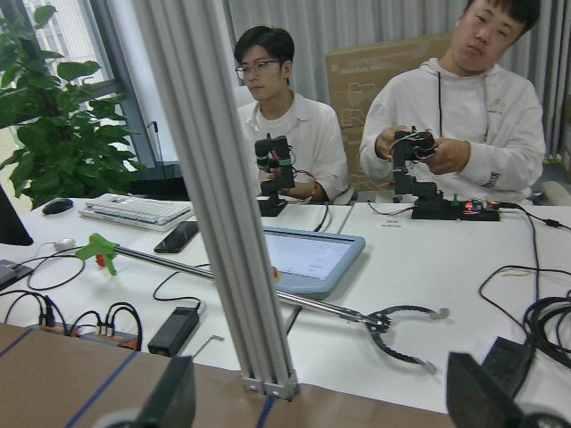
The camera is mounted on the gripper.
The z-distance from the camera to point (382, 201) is 118 cm.
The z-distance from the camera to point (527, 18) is 116 cm.
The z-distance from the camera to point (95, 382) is 59 cm.
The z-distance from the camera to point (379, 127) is 147 cm.
